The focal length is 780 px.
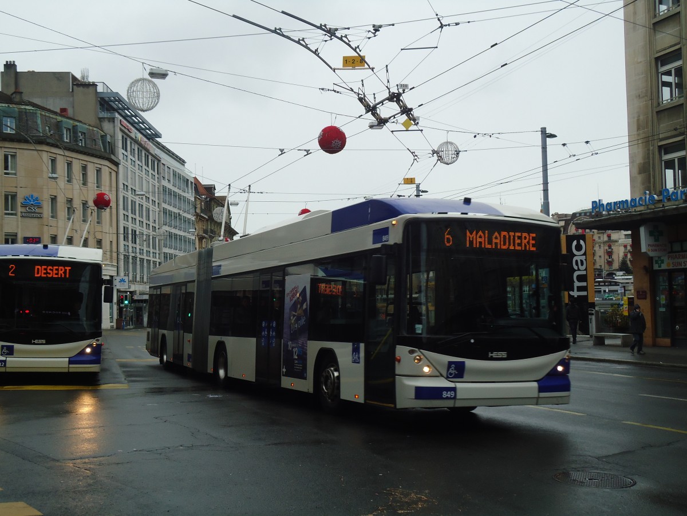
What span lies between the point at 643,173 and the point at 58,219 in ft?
162

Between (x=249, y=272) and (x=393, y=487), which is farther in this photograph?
(x=249, y=272)

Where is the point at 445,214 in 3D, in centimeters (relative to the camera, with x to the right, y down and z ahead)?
(128, -54, 979)

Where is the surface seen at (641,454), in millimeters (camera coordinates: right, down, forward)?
(3084, 2035, 8062)

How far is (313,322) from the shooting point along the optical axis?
12.1 meters

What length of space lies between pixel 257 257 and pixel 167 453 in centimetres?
701

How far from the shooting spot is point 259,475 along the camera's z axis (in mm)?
7242

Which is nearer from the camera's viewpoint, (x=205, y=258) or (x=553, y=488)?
(x=553, y=488)

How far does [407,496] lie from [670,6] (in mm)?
27929

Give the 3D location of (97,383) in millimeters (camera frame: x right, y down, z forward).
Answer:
(-5601, 2856, 17703)

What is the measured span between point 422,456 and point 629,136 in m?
25.8

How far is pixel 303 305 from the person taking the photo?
12586 mm

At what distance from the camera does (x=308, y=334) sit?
12250 mm

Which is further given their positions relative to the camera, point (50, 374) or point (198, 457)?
point (50, 374)

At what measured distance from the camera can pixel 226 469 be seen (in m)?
7.53

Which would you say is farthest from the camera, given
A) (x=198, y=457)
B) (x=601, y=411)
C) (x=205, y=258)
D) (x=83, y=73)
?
(x=83, y=73)

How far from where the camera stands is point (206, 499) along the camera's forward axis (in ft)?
20.8

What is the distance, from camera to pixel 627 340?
96.5 ft

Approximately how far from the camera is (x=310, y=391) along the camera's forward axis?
12078 millimetres

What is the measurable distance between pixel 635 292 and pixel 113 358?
19791 mm

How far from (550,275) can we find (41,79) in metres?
68.7

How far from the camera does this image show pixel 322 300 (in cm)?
1192

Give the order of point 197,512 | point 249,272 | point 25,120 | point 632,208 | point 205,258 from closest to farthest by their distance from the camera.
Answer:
point 197,512 < point 249,272 < point 205,258 < point 632,208 < point 25,120
